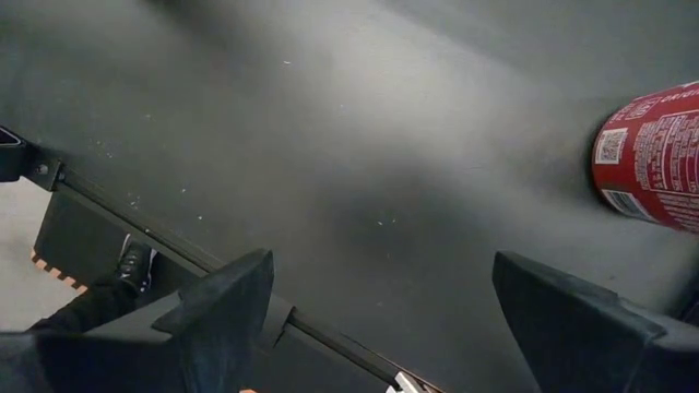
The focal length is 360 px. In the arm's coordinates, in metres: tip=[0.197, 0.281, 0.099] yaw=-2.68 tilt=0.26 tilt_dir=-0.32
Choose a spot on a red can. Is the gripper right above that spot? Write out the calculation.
Red can: pixel (647, 143)
Spot straight below the gripper: (400, 200)
Offset right in the image ≈ 0.100 m
Offset up in the image ≈ 0.035 m
Image right, in the arm's axes = (cos(yaw), sin(yaw)) = (cos(-2.68), sin(-2.68)) = (-0.895, -0.445)
Image up, in the arm's axes = (-sin(yaw), cos(yaw)) = (0.445, -0.895)
Move = offset right × image right + offset up × image up = 0.100 × (-0.895, -0.445) + 0.035 × (0.445, -0.895) = (-0.074, -0.076) m
Target = tip + move = (0.197, 0.281) + (-0.074, -0.076) = (0.123, 0.205) m
Distance to move = √((-0.074)² + (-0.076)²) = 0.106 m
Lined up (within 0.02 m)? 0.106 ≥ 0.02, so no
